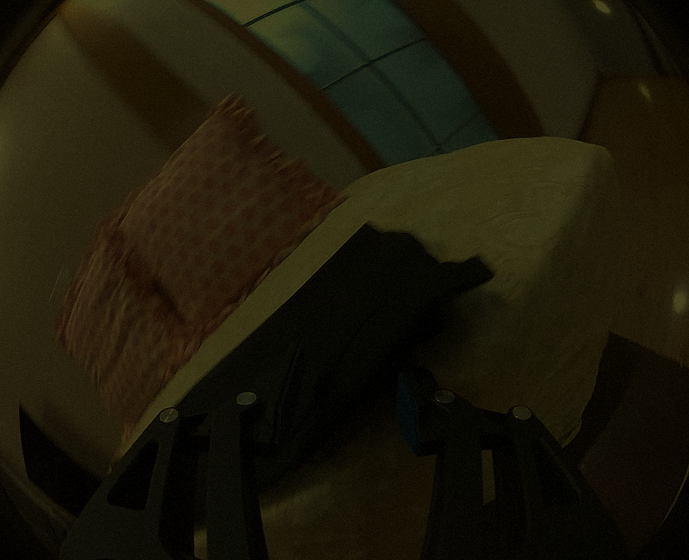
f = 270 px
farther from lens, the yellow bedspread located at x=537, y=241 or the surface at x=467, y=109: the surface at x=467, y=109
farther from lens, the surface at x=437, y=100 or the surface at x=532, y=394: the surface at x=437, y=100
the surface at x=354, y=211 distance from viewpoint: 37.5 cm
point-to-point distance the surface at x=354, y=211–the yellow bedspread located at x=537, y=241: 29.3 cm
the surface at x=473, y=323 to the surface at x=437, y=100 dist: 140.1 cm
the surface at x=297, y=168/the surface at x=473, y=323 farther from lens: the surface at x=297, y=168
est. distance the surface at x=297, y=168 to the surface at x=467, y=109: 120.4 cm
